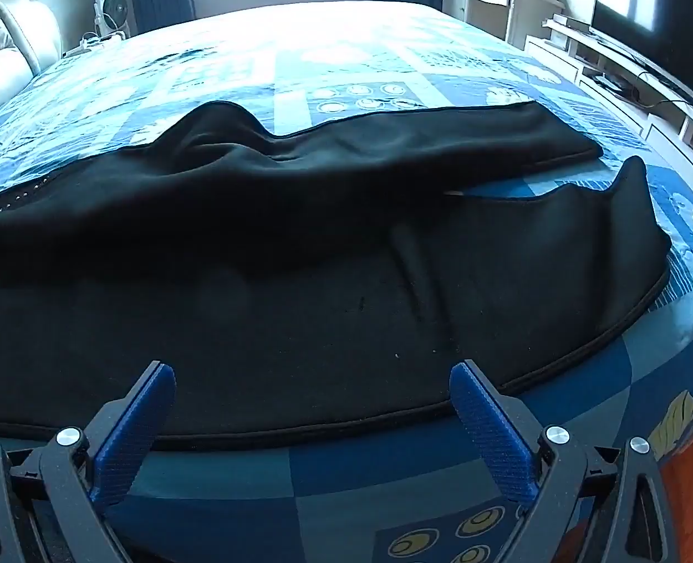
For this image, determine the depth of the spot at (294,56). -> About 51.6 centimetres
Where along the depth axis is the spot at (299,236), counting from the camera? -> About 21.6 centimetres
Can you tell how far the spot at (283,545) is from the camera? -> About 11.7 centimetres
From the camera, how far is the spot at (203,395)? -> About 15.2 centimetres
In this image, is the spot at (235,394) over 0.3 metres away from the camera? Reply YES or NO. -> NO
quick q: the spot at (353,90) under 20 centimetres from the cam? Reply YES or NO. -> NO
